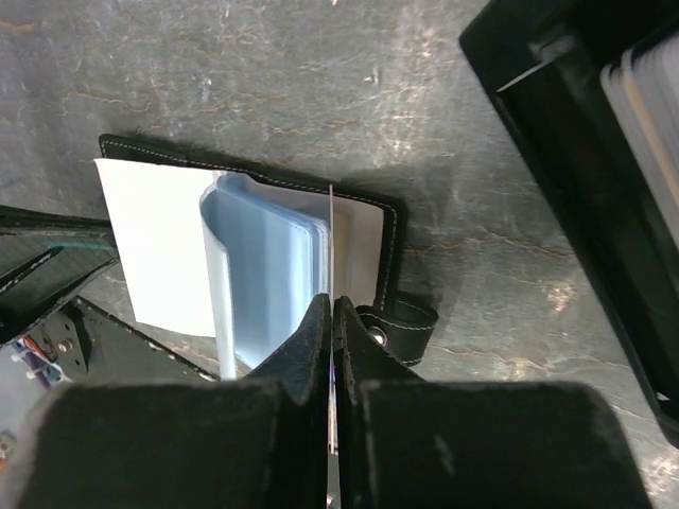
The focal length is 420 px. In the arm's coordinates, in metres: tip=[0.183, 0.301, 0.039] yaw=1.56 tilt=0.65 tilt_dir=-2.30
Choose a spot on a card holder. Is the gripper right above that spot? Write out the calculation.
Card holder: at (397, 320)
Where the gripper would land: (361, 274)
Offset right in the picture ≈ 0.017 m
Offset up in the picture ≈ -0.015 m
Picture right, in the arm's axes = (cos(yaw), sin(yaw)) = (cos(1.56), sin(1.56)) = (0.011, 1.000)
Picture up, in the arm's axes = (-sin(yaw), cos(yaw)) = (-1.000, 0.011)
Move = offset right × picture right + offset up × picture up = 0.017 × (0.011, 1.000) + (-0.015) × (-1.000, 0.011) = (0.015, 0.017) m
Target = tip + move = (0.183, 0.301) + (0.015, 0.017) = (0.198, 0.318) m
Distance to move = √(0.015² + 0.017²) = 0.023 m
Lined up (within 0.02 m)? 0.023 ≥ 0.02, so no
